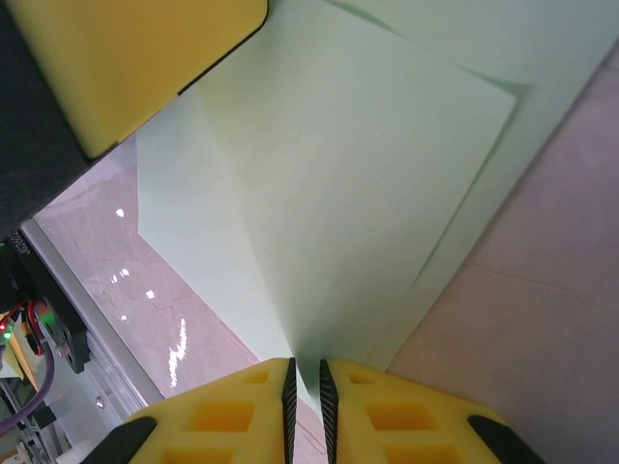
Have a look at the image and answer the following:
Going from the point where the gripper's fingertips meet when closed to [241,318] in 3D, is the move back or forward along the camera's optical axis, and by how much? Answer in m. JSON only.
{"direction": "forward", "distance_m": 0.019}

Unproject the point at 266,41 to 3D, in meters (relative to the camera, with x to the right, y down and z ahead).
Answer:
(-0.007, -0.035, 0.069)

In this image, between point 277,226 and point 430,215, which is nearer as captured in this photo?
point 430,215

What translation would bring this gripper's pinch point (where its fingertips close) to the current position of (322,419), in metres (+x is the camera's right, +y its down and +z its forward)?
(0.003, 0.015, 0.009)

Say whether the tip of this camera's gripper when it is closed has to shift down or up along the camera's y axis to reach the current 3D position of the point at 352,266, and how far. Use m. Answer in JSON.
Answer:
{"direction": "up", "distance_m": 0.029}

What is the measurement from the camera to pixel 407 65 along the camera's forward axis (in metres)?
0.05

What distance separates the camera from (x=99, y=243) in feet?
0.57

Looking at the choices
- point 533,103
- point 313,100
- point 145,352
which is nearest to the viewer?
point 533,103

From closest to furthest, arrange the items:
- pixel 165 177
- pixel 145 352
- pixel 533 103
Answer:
pixel 533 103 < pixel 165 177 < pixel 145 352

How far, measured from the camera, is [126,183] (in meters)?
0.13

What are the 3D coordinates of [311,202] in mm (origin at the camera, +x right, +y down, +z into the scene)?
(1, -6, 76)

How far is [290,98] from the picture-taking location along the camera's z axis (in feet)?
0.23

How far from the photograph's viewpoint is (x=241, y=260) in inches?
3.97

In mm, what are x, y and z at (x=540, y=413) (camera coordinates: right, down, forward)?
(37, 29, 60)

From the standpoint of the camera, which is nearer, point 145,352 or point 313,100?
point 313,100

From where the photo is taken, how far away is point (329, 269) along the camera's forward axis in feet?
0.26

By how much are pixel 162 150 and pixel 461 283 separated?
87 millimetres

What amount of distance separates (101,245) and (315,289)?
13.0cm

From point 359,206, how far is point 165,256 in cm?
8.6

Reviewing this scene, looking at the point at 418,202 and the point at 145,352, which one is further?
the point at 145,352

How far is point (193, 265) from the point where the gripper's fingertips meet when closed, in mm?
52

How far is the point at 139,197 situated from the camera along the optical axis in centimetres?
12.8

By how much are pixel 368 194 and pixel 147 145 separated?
7.6 centimetres

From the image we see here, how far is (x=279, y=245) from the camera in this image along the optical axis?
88 mm

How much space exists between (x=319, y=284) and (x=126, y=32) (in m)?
0.06

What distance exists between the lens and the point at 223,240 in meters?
0.10

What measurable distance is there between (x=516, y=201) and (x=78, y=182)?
17.0 cm
